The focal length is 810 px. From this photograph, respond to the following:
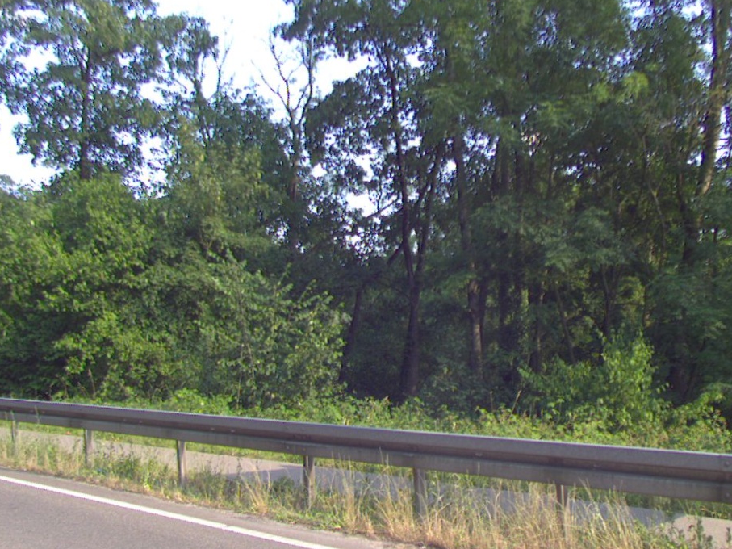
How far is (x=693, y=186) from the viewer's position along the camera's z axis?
18.8 meters

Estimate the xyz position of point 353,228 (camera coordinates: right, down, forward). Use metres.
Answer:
(-0.45, -1.52, 28.03)

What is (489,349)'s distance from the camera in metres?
21.4

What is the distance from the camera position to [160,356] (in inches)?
704

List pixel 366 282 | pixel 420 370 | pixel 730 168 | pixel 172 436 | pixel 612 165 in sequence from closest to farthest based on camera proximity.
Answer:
pixel 172 436 → pixel 730 168 → pixel 612 165 → pixel 366 282 → pixel 420 370

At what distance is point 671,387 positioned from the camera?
13.4 meters

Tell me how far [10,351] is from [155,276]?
14.7ft

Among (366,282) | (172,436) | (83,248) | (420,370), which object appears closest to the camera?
(172,436)

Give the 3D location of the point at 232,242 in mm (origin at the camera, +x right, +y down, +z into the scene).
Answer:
(-3196, -714, 19219)

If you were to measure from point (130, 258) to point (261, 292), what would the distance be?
310cm

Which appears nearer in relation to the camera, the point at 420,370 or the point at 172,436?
the point at 172,436

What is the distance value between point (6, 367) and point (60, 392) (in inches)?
70.2

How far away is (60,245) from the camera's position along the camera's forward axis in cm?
2050

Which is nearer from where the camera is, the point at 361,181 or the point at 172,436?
the point at 172,436

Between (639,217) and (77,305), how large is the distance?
1385cm

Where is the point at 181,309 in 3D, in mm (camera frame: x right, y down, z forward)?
(-4276, 800, 18610)

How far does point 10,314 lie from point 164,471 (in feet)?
41.1

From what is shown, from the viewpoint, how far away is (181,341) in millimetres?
18470

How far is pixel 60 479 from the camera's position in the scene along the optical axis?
9363 millimetres

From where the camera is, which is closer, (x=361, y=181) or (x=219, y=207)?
(x=219, y=207)

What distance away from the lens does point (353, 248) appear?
28.0m

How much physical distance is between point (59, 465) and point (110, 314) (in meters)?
8.68

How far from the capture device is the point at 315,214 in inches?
1113
